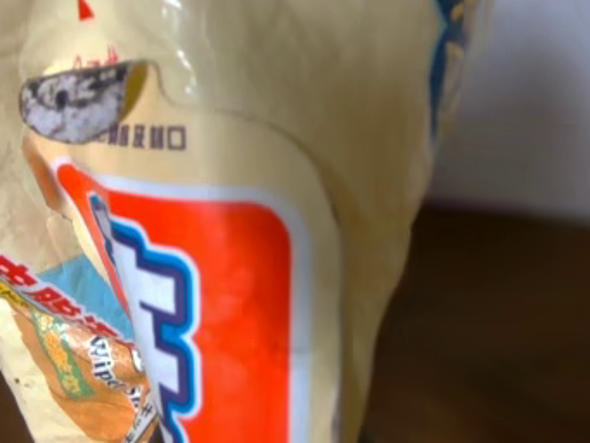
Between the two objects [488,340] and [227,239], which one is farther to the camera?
[488,340]

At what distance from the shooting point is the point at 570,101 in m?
0.303

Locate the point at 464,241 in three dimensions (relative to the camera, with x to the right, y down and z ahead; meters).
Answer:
(0.101, 0.012, 0.352)

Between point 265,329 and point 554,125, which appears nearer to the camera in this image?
point 265,329

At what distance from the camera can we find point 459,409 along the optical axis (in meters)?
0.298

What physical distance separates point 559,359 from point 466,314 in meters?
0.050

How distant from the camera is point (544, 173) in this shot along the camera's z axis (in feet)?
1.098

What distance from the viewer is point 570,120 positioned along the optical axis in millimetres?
309

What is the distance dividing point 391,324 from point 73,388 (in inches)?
9.06

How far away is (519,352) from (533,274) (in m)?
0.049

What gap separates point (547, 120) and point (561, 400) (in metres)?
0.144

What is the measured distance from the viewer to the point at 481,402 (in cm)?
29.9

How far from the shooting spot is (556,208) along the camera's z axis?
0.349 m

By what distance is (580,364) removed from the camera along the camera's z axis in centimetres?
30.4

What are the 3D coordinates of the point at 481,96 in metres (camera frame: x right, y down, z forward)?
(0.099, -0.067, 0.310)

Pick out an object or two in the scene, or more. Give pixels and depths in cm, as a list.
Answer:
- bag (206, 160): 4.7 cm

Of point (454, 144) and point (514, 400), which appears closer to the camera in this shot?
point (514, 400)

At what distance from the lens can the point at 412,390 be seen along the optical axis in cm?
30.6
